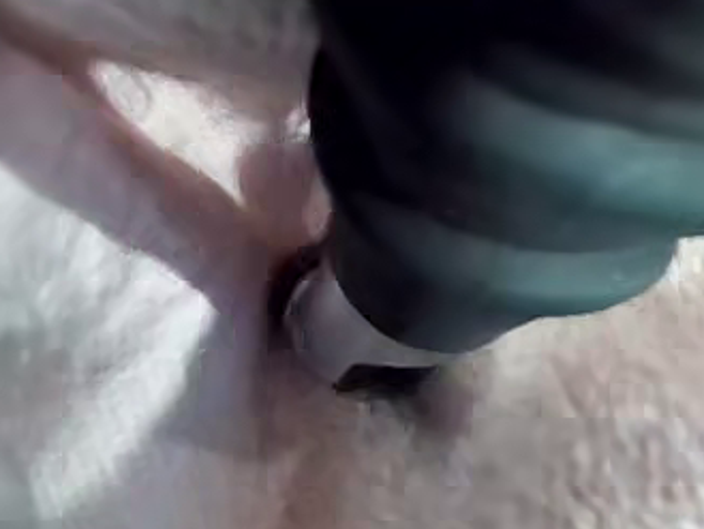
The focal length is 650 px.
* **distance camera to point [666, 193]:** 0.073 metres
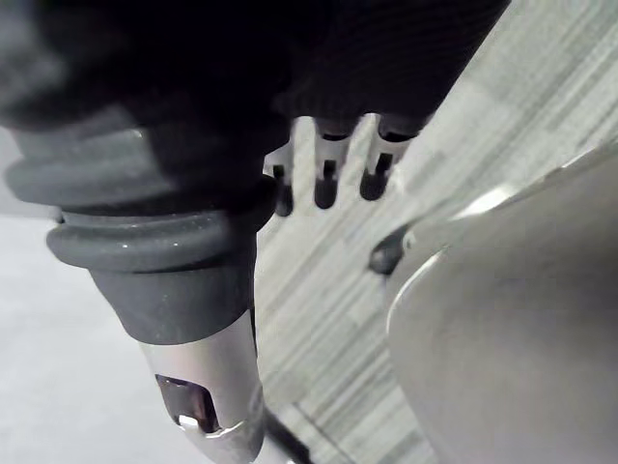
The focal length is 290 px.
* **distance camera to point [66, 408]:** 0.405 metres
